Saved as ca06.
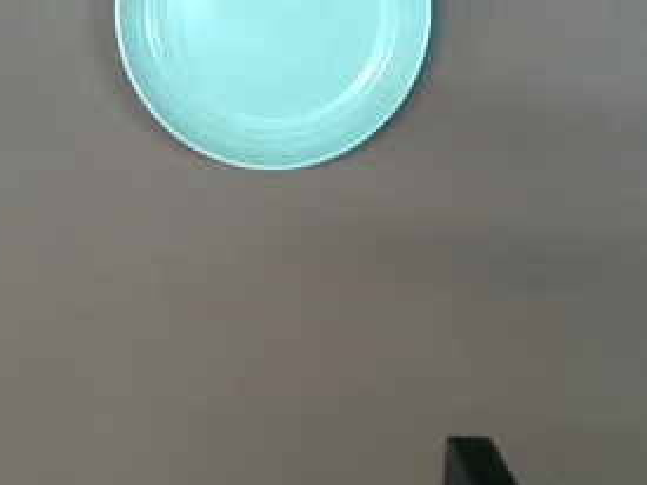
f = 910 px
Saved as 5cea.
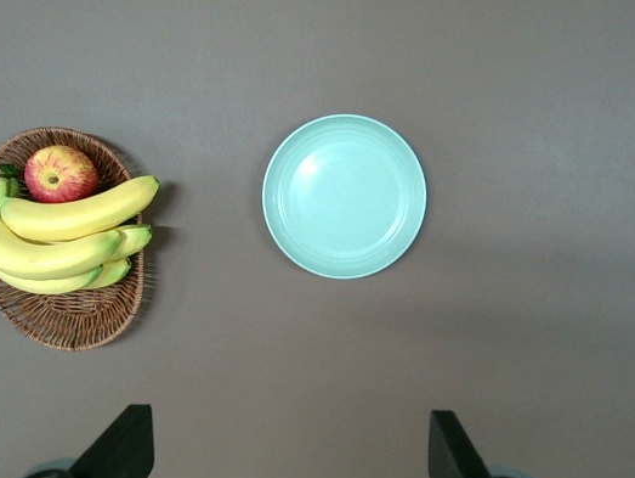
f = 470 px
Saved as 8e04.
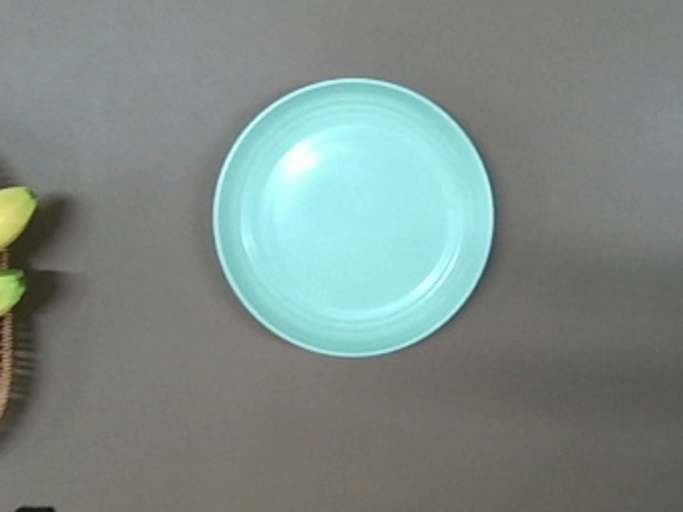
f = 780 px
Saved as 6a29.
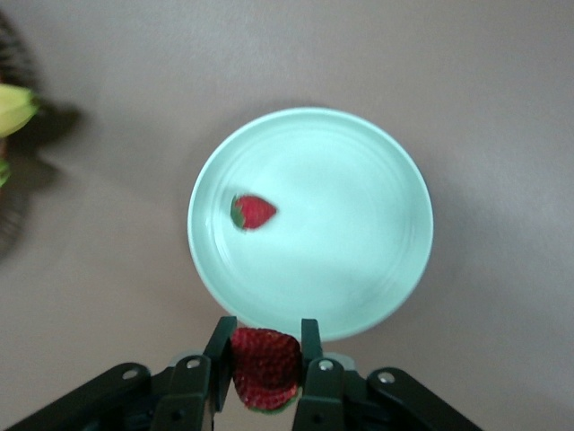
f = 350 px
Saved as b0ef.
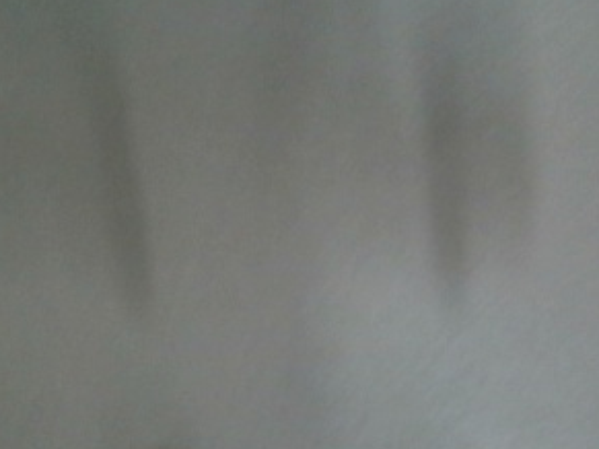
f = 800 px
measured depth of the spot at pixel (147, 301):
24.6 centimetres
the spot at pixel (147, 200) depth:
24.2 centimetres
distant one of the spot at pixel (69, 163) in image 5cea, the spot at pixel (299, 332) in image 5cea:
the spot at pixel (299, 332) in image 5cea
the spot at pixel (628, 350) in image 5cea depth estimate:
61.0 centimetres
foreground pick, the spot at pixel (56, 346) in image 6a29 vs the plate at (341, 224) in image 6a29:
the plate at (341, 224) in image 6a29
